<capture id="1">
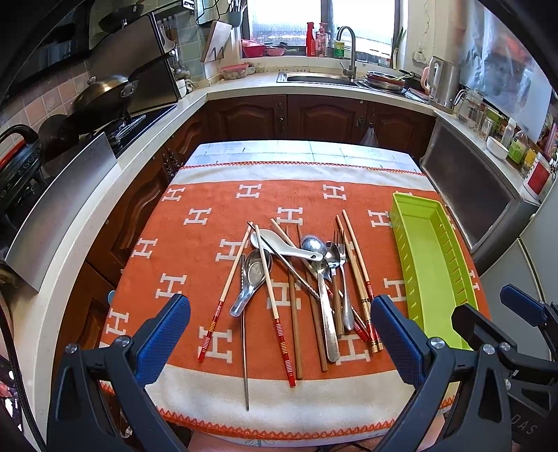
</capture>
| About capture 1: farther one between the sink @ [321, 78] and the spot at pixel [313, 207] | The sink @ [321, 78]. |
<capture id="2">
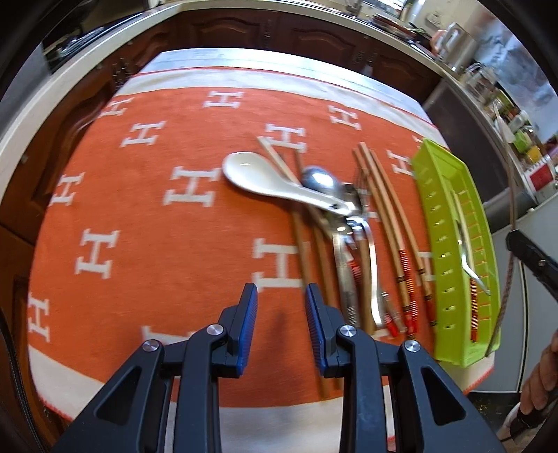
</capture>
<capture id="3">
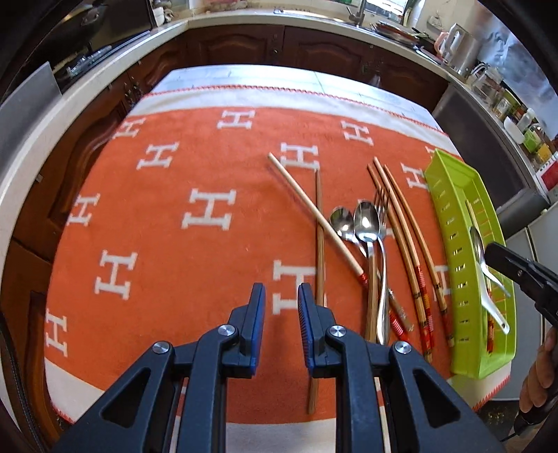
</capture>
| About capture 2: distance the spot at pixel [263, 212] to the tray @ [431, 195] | 215 millimeters. |
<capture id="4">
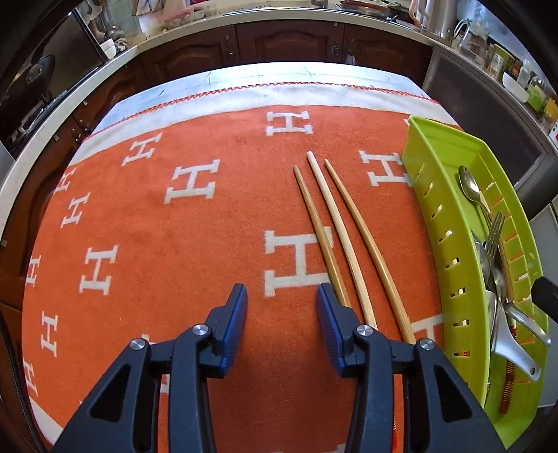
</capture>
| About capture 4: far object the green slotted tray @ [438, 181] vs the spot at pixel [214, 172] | The spot at pixel [214, 172]. |
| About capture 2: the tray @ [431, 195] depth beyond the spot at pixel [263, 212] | 30 millimeters. |
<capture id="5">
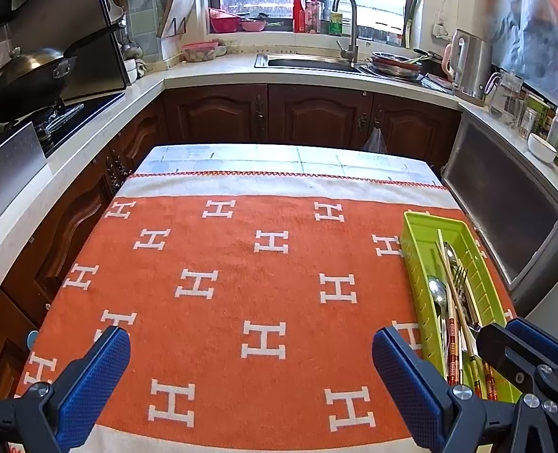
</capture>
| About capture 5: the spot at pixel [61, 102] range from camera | 570 millimeters. |
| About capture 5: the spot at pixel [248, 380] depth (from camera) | 254 millimeters. |
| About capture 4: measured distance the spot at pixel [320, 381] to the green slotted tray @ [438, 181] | 153 millimeters. |
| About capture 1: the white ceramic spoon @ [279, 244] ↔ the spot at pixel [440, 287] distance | 285 millimeters. |
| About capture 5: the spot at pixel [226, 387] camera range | 246 millimeters. |
